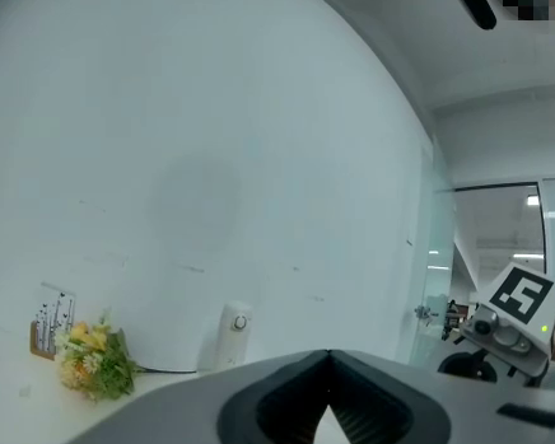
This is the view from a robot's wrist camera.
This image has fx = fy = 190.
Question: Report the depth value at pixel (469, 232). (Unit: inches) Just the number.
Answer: 106.9

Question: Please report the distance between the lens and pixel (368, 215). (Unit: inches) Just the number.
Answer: 28.2

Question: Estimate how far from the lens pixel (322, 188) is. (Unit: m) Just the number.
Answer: 0.614

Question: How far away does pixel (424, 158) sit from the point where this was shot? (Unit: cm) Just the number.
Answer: 110.2

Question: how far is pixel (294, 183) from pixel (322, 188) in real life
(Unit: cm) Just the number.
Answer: 10.6

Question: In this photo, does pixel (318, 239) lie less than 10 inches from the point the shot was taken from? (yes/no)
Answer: No.

